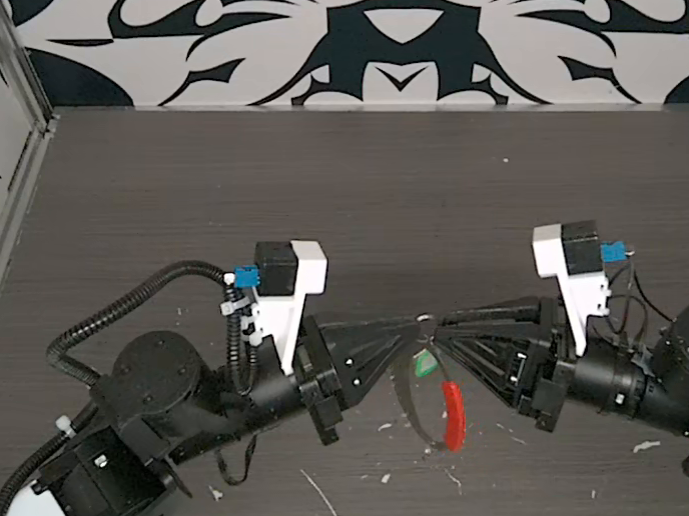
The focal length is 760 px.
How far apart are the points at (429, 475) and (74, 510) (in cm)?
45.8
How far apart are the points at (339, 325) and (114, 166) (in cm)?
75.1
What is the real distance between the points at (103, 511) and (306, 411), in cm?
14.8
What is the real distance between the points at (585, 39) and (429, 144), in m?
0.294
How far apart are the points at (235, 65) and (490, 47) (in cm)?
40.3
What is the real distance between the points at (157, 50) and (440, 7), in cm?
43.9
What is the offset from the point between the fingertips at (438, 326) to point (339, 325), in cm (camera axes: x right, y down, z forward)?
-7.6, -0.5, -2.5
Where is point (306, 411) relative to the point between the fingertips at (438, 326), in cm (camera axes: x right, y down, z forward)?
-9.8, 4.8, -6.3
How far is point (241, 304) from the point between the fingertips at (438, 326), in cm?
16.2
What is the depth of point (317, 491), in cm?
85.3
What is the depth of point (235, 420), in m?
0.546
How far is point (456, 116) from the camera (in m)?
1.244
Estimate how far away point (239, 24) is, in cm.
114.2
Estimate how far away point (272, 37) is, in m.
1.162
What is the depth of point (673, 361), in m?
0.506
